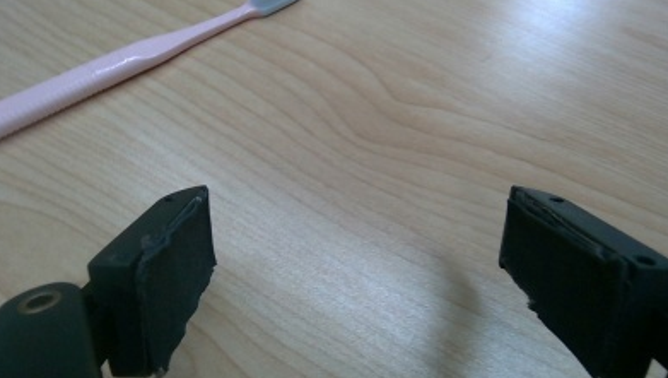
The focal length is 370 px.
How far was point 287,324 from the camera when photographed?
4.19 inches

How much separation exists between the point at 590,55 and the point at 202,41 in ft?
0.584

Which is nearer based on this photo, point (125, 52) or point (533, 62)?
point (125, 52)

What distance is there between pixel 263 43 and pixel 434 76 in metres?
0.076

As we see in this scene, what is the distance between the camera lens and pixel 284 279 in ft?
0.369

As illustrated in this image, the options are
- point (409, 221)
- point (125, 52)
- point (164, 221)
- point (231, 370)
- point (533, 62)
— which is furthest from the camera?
point (533, 62)

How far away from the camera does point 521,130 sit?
14.8cm

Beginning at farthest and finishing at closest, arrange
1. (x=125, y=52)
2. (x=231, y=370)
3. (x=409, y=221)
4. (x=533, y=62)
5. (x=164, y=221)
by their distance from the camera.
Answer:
(x=533, y=62), (x=125, y=52), (x=409, y=221), (x=231, y=370), (x=164, y=221)

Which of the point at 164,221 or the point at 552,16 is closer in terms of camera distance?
the point at 164,221

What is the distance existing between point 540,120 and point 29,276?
0.188 meters

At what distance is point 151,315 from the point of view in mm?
63

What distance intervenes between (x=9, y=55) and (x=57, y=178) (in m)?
0.072

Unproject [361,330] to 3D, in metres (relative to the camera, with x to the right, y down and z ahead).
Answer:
(0.008, 0.041, 0.107)

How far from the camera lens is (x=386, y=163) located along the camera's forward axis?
13.6cm

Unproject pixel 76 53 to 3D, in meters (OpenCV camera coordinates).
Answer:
(-0.110, -0.058, 0.153)

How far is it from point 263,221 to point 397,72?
0.087 meters

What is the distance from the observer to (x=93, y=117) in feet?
0.451

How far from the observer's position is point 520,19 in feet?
0.605

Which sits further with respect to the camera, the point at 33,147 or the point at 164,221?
the point at 33,147

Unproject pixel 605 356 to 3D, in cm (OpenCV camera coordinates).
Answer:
(4.7, 2.9, 6.5)

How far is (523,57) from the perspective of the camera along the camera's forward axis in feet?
0.560

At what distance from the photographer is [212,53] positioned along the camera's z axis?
0.158 m
